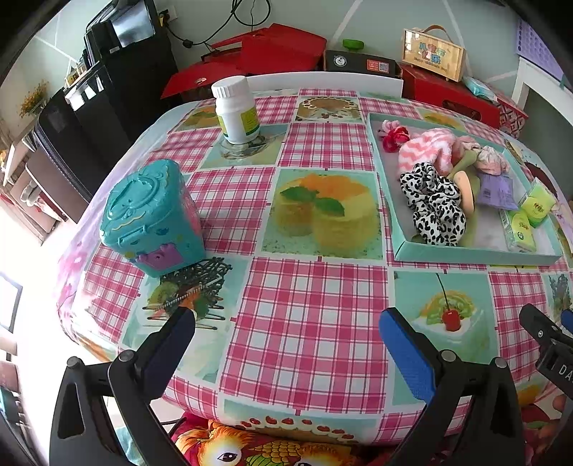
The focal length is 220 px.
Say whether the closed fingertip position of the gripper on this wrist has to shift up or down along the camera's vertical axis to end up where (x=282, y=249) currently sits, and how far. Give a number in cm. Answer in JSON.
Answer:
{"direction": "up", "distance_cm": 3.2}

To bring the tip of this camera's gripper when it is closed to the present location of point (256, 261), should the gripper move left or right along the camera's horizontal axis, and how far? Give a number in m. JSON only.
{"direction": "left", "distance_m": 0.026}

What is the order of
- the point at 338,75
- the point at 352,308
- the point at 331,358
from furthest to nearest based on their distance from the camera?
1. the point at 338,75
2. the point at 352,308
3. the point at 331,358

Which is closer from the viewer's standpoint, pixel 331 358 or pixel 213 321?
pixel 331 358

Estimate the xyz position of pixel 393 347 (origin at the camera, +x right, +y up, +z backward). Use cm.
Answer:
(5.1, -4.8, -8.7)

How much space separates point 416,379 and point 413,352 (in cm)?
1.2

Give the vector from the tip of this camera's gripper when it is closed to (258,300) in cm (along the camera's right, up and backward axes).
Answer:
(-2.2, -1.0, -4.9)

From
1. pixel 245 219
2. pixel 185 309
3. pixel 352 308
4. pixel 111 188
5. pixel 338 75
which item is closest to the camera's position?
pixel 185 309

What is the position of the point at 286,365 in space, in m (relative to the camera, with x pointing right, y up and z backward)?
(0.001, -0.087, -0.145)

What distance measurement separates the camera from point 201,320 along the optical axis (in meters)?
0.173

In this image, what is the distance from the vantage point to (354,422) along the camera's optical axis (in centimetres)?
11.4

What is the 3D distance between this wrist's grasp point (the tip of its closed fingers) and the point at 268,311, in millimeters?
48

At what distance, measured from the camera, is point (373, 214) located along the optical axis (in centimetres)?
20.8

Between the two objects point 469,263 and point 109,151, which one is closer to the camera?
point 469,263

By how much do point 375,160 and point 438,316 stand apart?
0.196 metres

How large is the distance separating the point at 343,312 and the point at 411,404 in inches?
3.80

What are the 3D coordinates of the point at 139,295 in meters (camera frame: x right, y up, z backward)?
(-0.157, -0.052, -0.194)

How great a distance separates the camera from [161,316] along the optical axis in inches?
7.01

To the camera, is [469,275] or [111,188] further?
[111,188]

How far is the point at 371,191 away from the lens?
22.4cm

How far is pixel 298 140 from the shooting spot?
29.3cm

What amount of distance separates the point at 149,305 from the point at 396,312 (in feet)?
0.703

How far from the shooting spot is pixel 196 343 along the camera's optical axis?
0.527ft

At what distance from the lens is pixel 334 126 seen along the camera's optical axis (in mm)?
306

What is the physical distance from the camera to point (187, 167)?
0.296 m

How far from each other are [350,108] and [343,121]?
0.210 feet

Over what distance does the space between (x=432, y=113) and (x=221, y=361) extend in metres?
0.541
